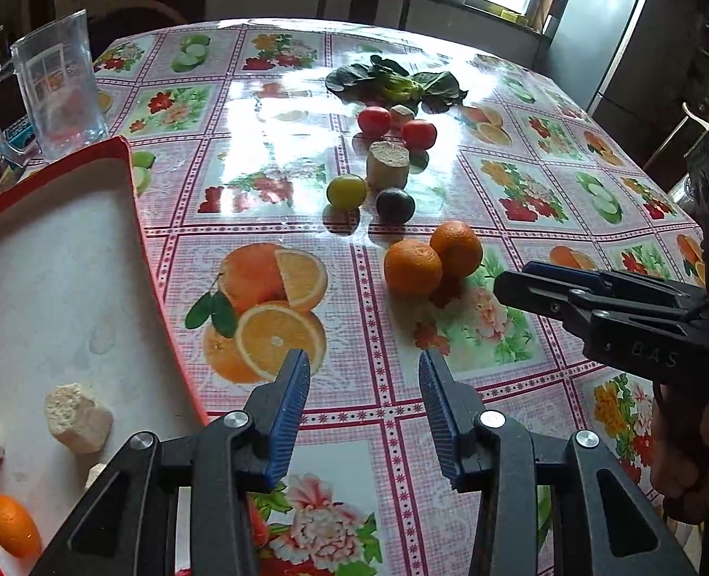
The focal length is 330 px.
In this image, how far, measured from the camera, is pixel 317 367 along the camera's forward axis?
0.538ft

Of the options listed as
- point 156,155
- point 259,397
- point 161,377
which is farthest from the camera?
point 156,155

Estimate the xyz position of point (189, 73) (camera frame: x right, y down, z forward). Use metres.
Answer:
(-0.207, -0.261, 0.305)

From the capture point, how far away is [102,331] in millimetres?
147

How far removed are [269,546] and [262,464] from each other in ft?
0.28

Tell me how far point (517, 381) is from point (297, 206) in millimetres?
186

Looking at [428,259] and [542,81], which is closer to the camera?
[428,259]

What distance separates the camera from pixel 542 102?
0.41m

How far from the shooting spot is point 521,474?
5.6 cm

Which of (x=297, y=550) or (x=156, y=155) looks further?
(x=156, y=155)

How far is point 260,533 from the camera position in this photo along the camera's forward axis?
91mm

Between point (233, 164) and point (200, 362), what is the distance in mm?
166

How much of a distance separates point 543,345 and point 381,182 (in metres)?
0.17

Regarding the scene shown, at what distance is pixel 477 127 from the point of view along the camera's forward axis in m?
0.35

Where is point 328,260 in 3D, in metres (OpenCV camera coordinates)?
(-0.016, -0.017, 0.202)

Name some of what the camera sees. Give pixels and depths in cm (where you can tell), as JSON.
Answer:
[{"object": "beige cut chunk", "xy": [388, 166], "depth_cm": 22.8}, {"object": "red-rimmed white tray", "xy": [136, 244]}, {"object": "green fruit", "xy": [346, 191], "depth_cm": 21.6}, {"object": "dark purple fruit", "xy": [394, 205], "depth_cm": 21.7}, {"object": "clear plastic jug", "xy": [57, 87]}]

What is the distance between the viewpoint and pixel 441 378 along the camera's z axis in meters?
0.10

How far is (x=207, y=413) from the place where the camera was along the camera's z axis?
14.0 centimetres
